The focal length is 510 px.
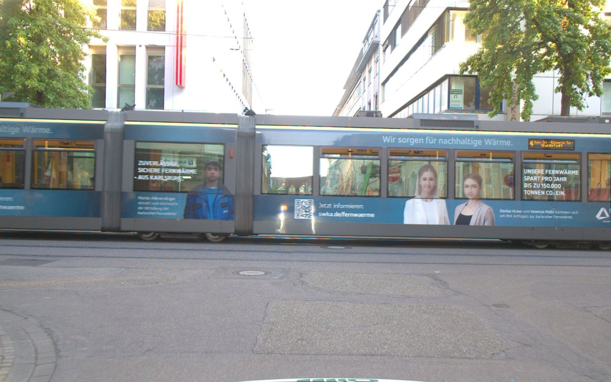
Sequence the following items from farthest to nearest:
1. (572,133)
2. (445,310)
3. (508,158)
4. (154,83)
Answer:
(154,83)
(508,158)
(572,133)
(445,310)

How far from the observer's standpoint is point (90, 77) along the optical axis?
2407 centimetres

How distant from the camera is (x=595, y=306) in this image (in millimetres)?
7103

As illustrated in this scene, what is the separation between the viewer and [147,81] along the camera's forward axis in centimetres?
2411

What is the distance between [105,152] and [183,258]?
13.4 ft

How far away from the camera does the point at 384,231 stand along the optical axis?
530 inches

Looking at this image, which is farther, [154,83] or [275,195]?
[154,83]

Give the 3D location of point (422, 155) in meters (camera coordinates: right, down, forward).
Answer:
(3.44, -0.96, 15.83)

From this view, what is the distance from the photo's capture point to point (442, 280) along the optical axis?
885 cm

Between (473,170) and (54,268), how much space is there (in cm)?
1006

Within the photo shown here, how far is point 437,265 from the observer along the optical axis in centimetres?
1077

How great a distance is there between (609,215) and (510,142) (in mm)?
3241

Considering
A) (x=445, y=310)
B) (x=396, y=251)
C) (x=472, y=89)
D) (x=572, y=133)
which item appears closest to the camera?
(x=445, y=310)

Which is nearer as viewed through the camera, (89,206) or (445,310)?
(445,310)

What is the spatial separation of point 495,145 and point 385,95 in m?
30.4

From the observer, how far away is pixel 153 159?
15.7 metres

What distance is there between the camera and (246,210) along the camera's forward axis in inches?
530

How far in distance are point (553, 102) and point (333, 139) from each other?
1596 cm

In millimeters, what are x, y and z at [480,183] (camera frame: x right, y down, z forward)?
(4495, -120, 13599)

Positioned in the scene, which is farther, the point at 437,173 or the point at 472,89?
the point at 472,89

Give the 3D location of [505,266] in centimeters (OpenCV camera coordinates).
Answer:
(406, 157, 1073)

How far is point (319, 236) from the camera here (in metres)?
13.5

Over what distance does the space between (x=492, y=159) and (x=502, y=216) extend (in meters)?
2.75
